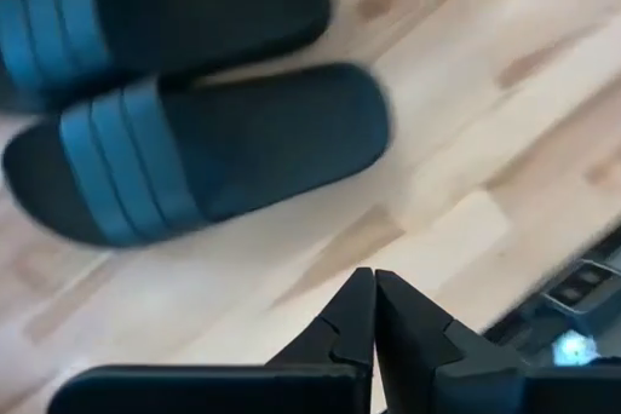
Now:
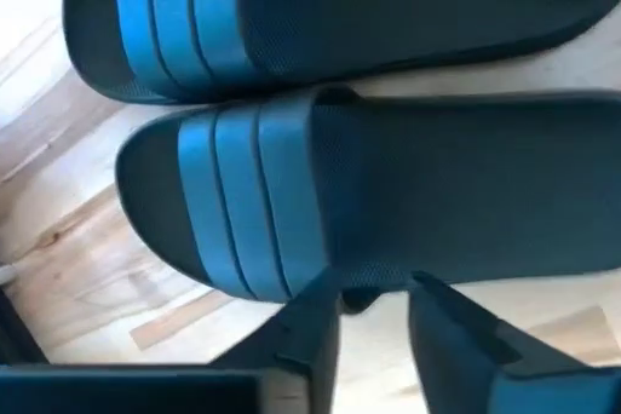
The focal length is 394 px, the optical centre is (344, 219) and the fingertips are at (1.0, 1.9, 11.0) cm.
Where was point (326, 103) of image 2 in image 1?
[169, 88]
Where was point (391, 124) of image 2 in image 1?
[215, 98]
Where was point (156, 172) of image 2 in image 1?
[42, 163]
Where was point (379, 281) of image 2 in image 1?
[229, 208]
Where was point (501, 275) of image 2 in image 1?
[303, 187]
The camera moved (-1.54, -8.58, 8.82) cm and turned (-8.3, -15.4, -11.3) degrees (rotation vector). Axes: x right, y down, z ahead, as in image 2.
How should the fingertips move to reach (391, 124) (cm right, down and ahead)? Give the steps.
Same point in image 1: (215, 98)
Lens distortion: small
With the camera's turn undone = (215, 98) rotated by (8.3, 15.4, 11.3) degrees = (352, 26)
Parallax in y = 26 − 124 = -98 px
Pixels from centre = 26 − 219 = -193 px
Depth = (focal length × move down − pixels from centre × move ahead) ÷ parallax = (394 × (-8.58) − (-193) × 8.82) ÷ (-98) = (-3380.52 − (-1702.26)) ÷ (-98) = -1678.26 ÷ (-98) = 17.1 cm
Right of the camera = (x − centre x) × depth ÷ focal length = (391 − 344) × 17.1 ÷ 394 = 2.0 cm
Down from the camera = (y − centre y) × depth ÷ focal length = (124 − 219) × 17.1 ÷ 394 = -4.1 cm
Offset = (right, down, depth) − fingertips = (2.0, -4.1, 17.1) − (1.0, 1.9, 11.0) = (1.0, -6.0, 6.1) cm
Between the fingers? no
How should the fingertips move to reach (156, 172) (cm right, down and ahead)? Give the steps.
Same point in image 1: (42, 163)
Lens distortion: small
With the camera's turn undone = (42, 163) rotated by (8.3, 15.4, 11.3) degrees = (195, 73)
Parallax in y = 73 − 172 = -99 px
Pixels from centre = 73 − 219 = -146 px
Depth = (focal length × move down − pixels from centre × move ahead) ÷ parallax = (394 × (-8.58) − (-146) × 8.82) ÷ (-99) = (-3380.52 − (-1287.72)) ÷ (-99) = -2092.8 ÷ (-99) = 21.1 cm
Right of the camera = (x − centre x) × depth ÷ focal length = (156 − 344) × 21.1 ÷ 394 = -10.1 cm
Down from the camera = (y − centre y) × depth ÷ focal length = (172 − 219) × 21.1 ÷ 394 = -2.5 cm
Offset = (right, down, depth) − fingertips = (-10.1, -2.5, 21.1) − (1.0, 1.9, 11.0) = (-11.1, -4.4, 10.1) cm
Between the fingers? no
